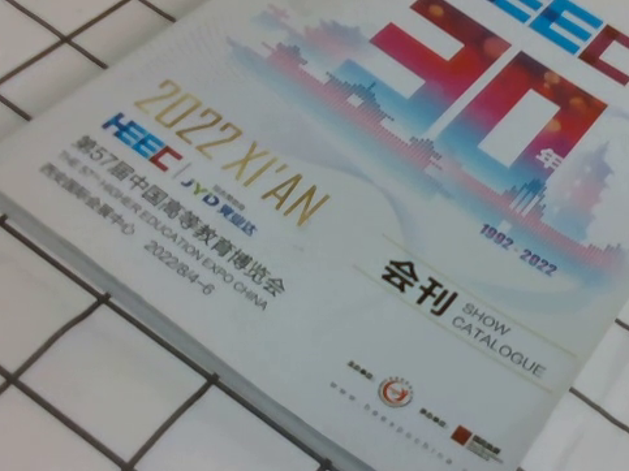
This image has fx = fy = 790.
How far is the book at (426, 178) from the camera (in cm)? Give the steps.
Physical size ≈ 21.4 cm
Opposite edges: (190, 14), (618, 312)
Apparent size = √((618 − 190)² + (312 − 14)²) = 522 px
Depth = focal length × physical size ÷ apparent size = 790 × 21.4 ÷ 522 = 32.4 cm
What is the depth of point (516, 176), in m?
0.326
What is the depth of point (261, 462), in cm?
26.0
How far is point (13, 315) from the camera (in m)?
0.267
